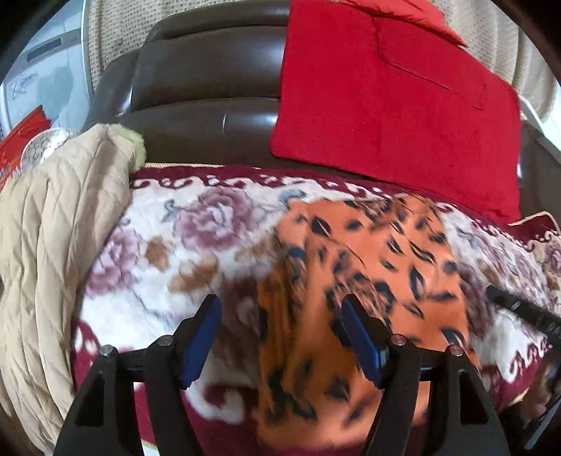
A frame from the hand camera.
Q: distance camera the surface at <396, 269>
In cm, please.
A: About 17.5 cm
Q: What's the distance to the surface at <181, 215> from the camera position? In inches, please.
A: About 12.0 in
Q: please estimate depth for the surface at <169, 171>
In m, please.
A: About 0.398 m
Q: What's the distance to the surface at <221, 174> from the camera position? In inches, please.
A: About 15.2 in
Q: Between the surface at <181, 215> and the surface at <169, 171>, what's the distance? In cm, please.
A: About 16.5 cm
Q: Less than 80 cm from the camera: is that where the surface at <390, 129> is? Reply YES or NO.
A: YES
